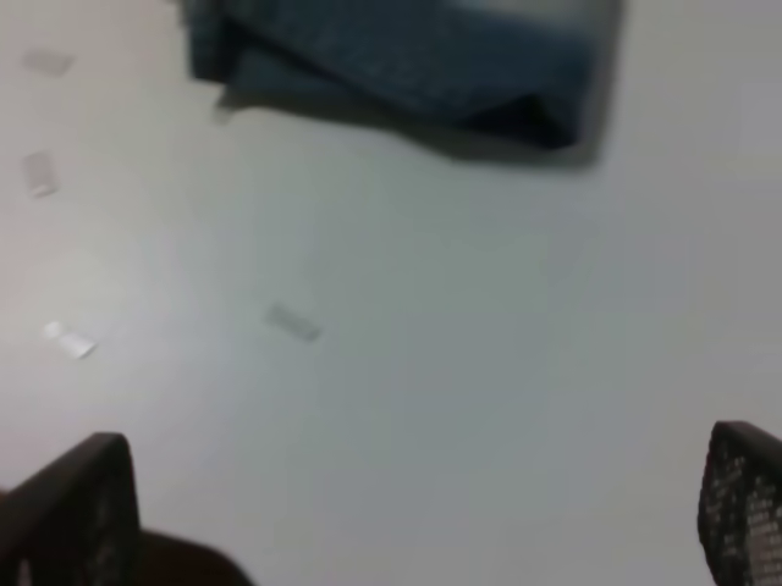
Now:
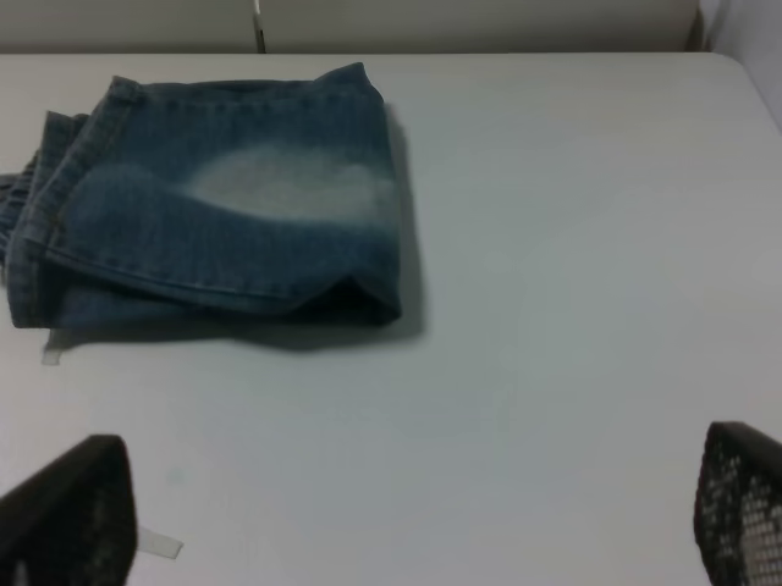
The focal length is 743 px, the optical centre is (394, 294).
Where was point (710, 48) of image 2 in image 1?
out of view
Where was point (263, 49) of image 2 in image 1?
out of view
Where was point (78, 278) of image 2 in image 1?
[256, 39]
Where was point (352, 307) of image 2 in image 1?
[526, 123]
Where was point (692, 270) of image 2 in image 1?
out of view
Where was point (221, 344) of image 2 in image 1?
[385, 137]
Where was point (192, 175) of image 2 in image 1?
out of view
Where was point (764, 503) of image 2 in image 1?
on the gripper
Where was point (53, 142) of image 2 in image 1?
out of view
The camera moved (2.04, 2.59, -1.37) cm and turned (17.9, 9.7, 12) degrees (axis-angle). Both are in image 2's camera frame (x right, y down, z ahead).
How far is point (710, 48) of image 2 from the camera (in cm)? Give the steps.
Match in image 1: out of view, so can't triangulate
Estimated depth: about 70.4 cm
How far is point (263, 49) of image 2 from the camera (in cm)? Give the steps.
Match in image 1: out of view, so can't triangulate
Estimated depth: about 66.8 cm
